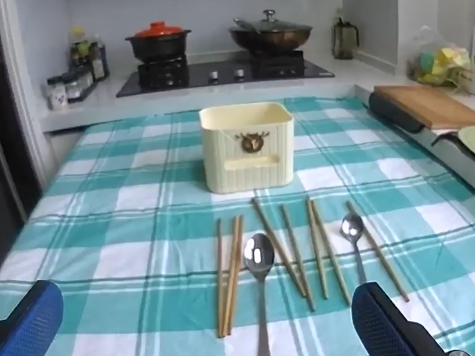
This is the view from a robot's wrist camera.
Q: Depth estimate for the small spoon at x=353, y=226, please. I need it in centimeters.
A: 48.8 centimeters
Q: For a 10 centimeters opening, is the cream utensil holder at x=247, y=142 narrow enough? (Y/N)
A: N
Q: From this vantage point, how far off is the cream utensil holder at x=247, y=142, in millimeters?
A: 575 millimeters
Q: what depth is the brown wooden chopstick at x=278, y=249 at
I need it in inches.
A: 18.7 inches
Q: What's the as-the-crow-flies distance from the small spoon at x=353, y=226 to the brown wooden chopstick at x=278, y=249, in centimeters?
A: 12.4 centimeters
